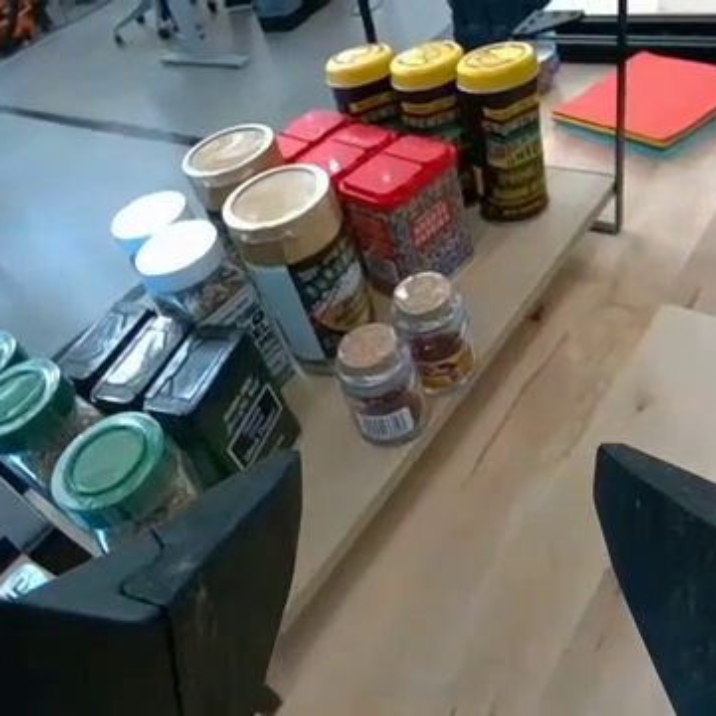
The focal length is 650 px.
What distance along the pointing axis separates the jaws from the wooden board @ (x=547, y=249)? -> ~33cm
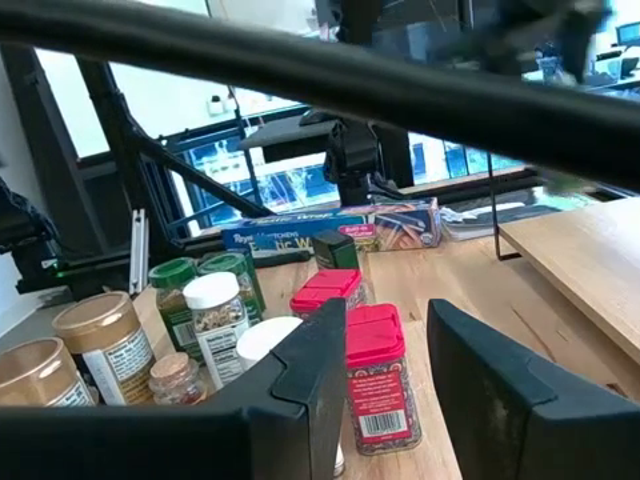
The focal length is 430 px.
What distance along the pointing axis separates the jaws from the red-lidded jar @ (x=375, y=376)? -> ~13cm
